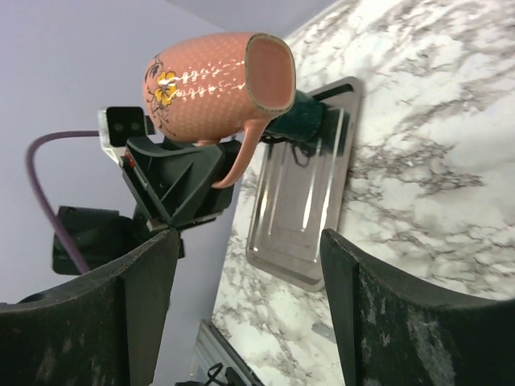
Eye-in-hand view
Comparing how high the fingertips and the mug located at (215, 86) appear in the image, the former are lower.
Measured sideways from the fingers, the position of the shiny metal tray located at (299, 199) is 7.9 cm right.
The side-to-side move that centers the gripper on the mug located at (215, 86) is 2.3 cm left.
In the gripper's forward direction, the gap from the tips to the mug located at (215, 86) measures 10.6 cm.
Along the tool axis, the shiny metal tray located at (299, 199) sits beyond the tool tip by 28.3 cm.
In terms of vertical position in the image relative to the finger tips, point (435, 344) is further down.
